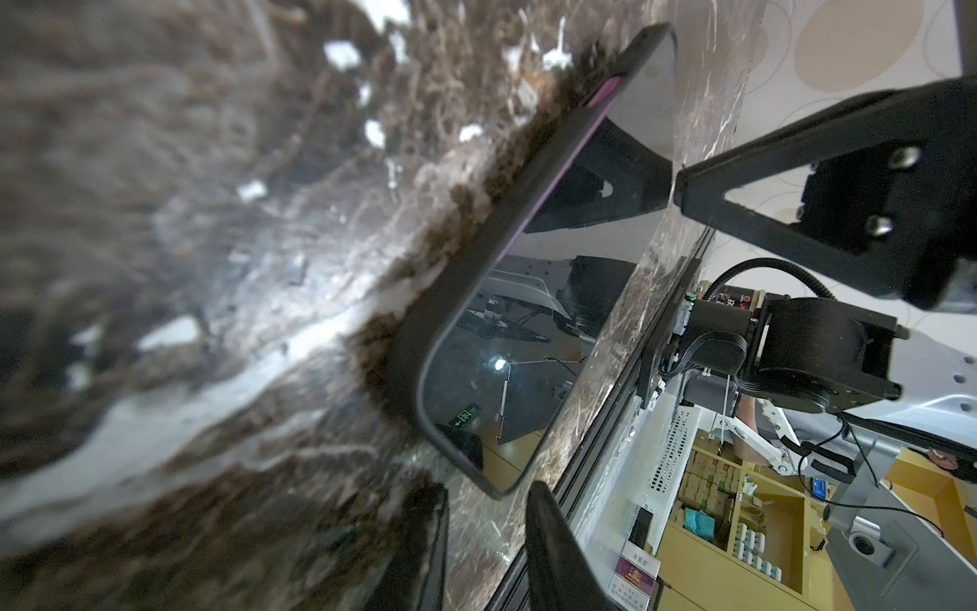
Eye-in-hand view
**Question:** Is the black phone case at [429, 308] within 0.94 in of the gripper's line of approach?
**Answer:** no

